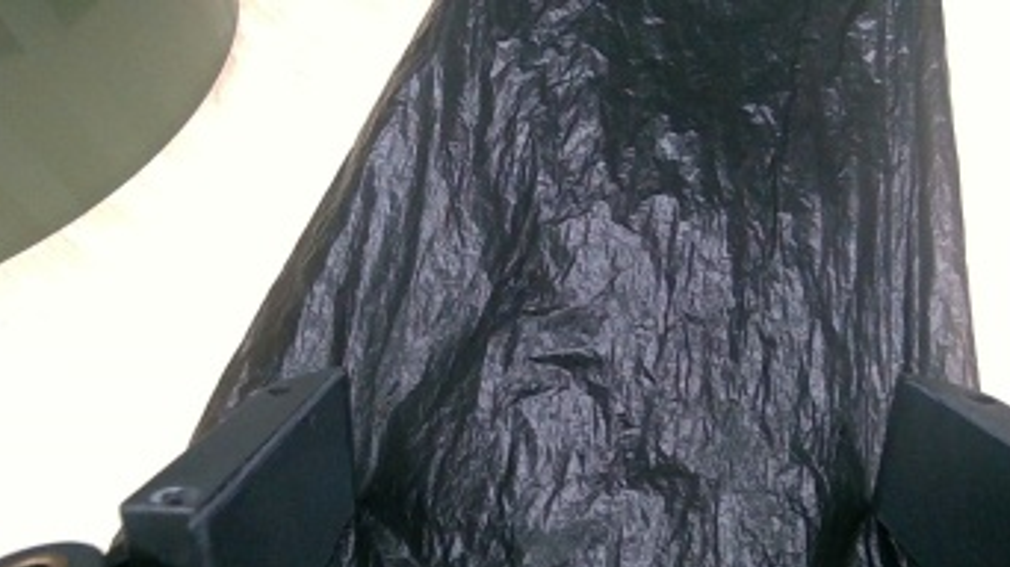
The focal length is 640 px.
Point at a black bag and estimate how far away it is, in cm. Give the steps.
Position in the image: (621, 367)
Endpoints: (237, 354), (973, 354)
Size in the image = 973 - 237 = 736 px
Physical size ≈ 11.5 cm
Depth = focal length · physical size / size in the image = 640 · 11.5 / 736 = 10.0 cm
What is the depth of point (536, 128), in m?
0.126
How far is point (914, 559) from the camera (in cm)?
8.2
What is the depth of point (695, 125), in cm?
12.8
